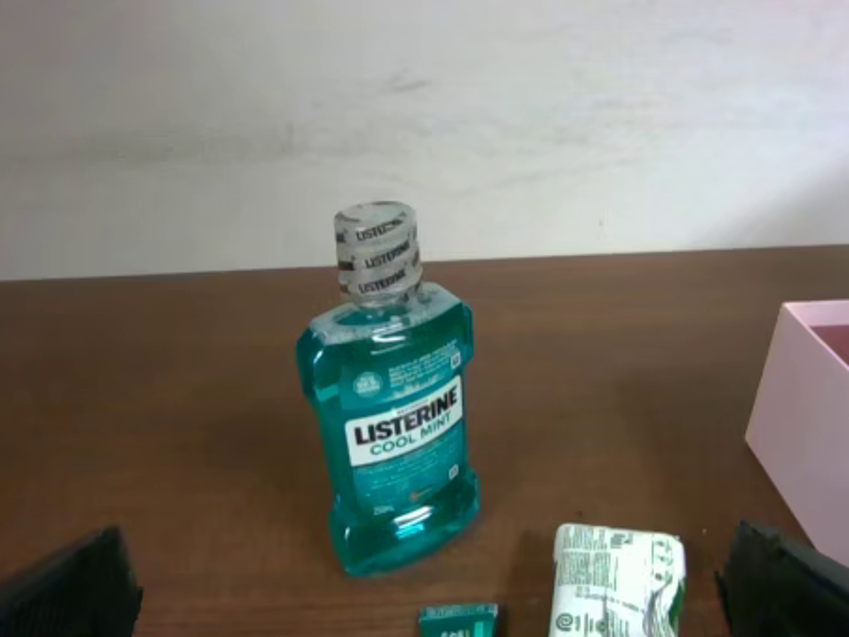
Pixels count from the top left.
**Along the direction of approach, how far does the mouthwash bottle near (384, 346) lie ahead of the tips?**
About 141 mm.

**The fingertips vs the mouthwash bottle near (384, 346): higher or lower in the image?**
The fingertips are lower in the image.

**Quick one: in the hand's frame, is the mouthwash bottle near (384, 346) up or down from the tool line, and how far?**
Shift 35 mm down.

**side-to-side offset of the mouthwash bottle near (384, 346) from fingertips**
From here, 19 mm to the left.

